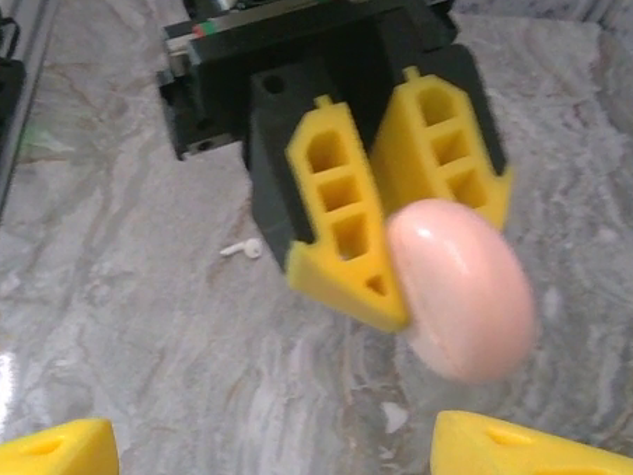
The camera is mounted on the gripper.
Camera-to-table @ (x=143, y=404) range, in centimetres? 35.6
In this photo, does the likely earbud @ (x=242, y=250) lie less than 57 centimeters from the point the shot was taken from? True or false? true
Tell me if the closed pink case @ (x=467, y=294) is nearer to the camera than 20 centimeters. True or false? true
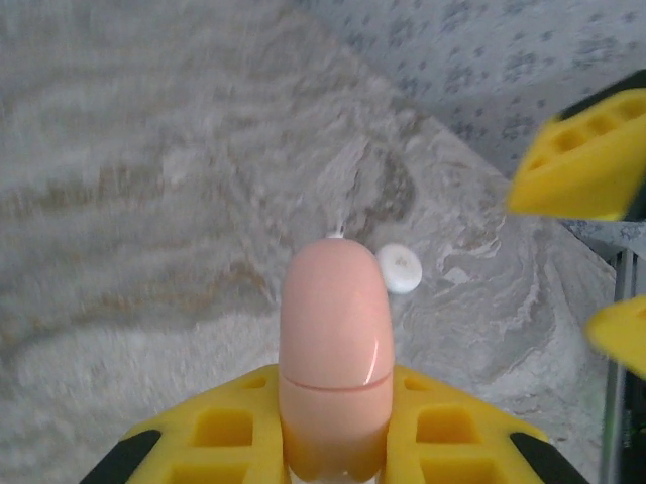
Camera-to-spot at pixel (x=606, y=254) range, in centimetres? 62.6
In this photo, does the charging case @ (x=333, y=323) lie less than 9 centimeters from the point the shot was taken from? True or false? true
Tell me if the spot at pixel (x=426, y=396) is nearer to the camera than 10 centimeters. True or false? true
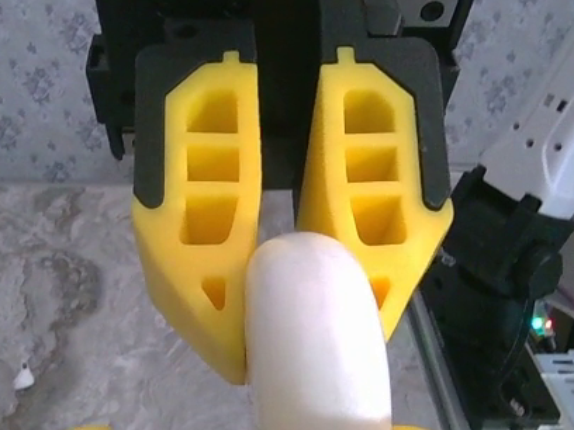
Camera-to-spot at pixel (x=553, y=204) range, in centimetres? 39.0
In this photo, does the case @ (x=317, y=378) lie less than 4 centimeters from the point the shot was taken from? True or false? false
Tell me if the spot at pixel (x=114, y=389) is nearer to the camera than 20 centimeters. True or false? false
